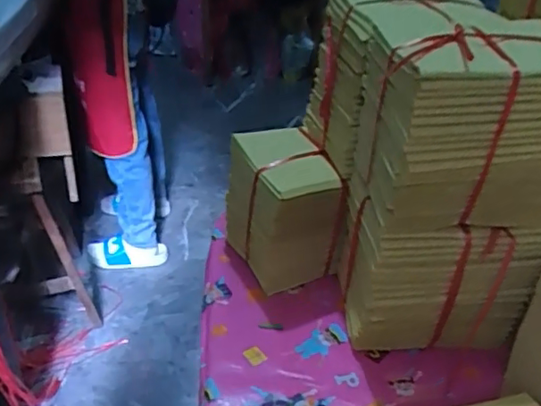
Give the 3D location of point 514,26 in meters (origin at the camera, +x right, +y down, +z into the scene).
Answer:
(0.213, -0.154, 0.505)

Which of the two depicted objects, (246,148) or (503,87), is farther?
(246,148)

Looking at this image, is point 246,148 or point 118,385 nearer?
point 246,148

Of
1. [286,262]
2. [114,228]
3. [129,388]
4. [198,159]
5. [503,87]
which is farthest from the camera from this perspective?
[198,159]

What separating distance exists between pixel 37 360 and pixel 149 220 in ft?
1.57

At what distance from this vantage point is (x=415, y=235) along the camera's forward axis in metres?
0.49

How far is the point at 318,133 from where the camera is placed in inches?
25.18

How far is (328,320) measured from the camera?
2.022ft

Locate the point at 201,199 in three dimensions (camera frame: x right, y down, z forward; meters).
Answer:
(-0.233, -0.011, 1.995)

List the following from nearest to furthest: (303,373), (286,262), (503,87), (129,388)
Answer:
(503,87)
(303,373)
(286,262)
(129,388)

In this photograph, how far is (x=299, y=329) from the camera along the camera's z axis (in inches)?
23.76

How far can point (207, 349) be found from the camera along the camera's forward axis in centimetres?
58.8

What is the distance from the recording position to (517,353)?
0.52 meters

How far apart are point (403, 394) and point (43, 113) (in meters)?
1.19

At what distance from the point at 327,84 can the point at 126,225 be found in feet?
4.11

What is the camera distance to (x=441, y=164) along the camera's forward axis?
0.45 meters

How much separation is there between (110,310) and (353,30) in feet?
4.42

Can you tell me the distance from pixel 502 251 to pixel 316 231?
0.595 feet

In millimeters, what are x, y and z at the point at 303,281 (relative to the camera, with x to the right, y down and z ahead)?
(38, 88, 649)

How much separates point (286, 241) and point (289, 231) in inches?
0.59

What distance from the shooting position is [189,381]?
1.44 meters

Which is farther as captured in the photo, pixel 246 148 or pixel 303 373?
pixel 246 148

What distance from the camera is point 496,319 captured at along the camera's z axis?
0.55 m
